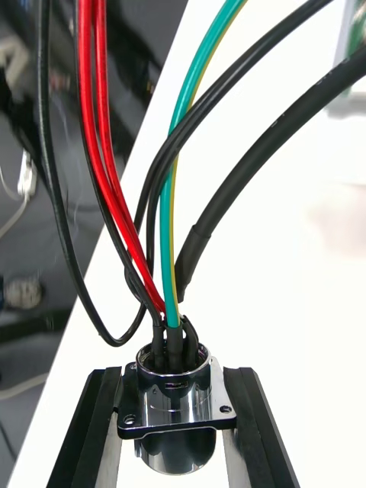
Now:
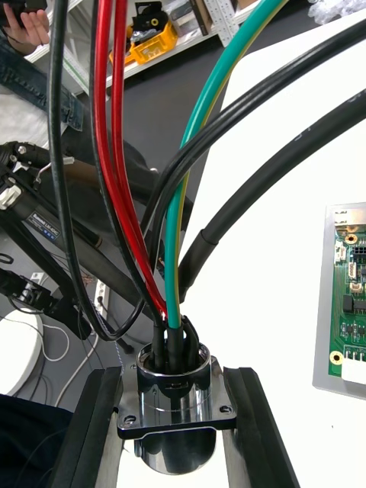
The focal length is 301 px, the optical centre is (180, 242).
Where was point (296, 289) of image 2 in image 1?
[279, 101]
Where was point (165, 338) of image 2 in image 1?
moved
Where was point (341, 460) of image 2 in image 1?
[298, 215]
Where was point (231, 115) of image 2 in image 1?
moved
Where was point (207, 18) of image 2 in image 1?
out of view
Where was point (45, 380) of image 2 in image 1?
out of view
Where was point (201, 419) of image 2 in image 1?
moved
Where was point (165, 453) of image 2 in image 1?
moved
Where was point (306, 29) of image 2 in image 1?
out of view
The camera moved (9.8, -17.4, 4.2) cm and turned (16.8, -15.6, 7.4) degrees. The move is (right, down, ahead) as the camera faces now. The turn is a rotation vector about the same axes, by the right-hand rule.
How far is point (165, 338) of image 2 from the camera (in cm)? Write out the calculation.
Match in image 1: it moved, so can't triangulate
Estimated depth ~ 9.8 cm
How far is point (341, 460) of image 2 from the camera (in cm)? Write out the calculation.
Match in image 1: (298, 215)
Lens distortion: too large to triangulate
Estimated depth ~ 29.8 cm
